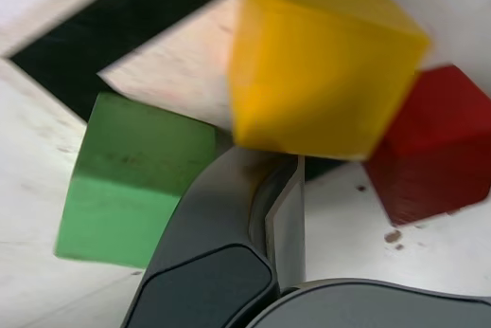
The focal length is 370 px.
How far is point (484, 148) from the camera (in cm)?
12.4
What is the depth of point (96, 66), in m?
0.114
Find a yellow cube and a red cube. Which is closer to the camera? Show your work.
Yellow cube: at (327, 52), depth ≈ 8.7 cm
Red cube: at (432, 166), depth ≈ 12.5 cm
Comparison: 8.7 < 12.5
Closer to the camera: yellow cube
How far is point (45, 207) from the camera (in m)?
0.149
